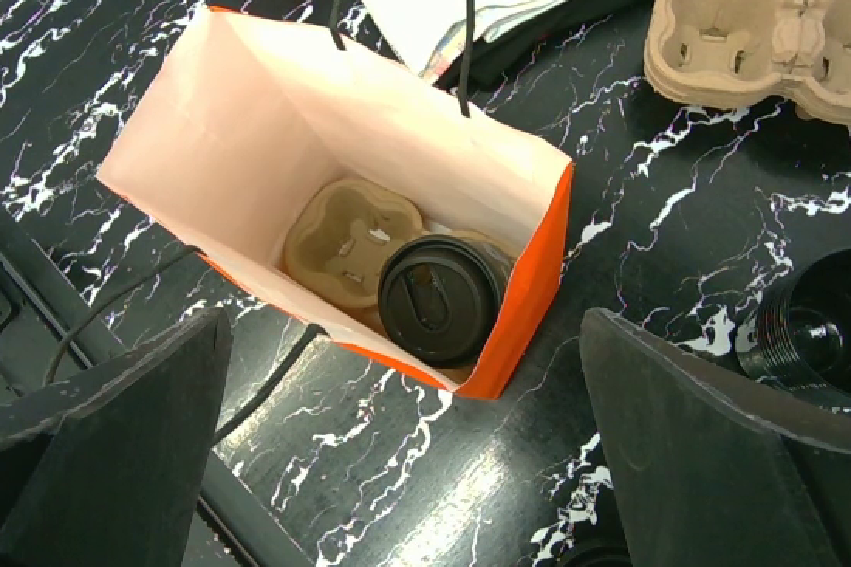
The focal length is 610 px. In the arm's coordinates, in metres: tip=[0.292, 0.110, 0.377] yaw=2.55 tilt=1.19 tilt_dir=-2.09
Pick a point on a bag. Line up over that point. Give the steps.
Bag: at (259, 112)
Where the gripper would land: (487, 405)
Gap right in the image ≈ -0.127 m
Gap up in the image ≈ 0.170 m
Image right, in the arm's axes = (cos(yaw), sin(yaw)) = (cos(2.55), sin(2.55)) = (-0.830, 0.558)
Image up, in the arm's axes = (-sin(yaw), cos(yaw)) = (-0.558, -0.830)
Move = gap right × image right + gap up × image up = -0.127 × (-0.830, 0.558) + 0.170 × (-0.558, -0.830) = (0.011, -0.212) m
New position = tip + move = (0.292, 0.110) + (0.011, -0.212) = (0.303, -0.102) m
Length of the move = √(0.011² + (-0.212)²) = 0.212 m
Lined up to begin with (within 0.02 m)? 0.212 ≥ 0.02, so no
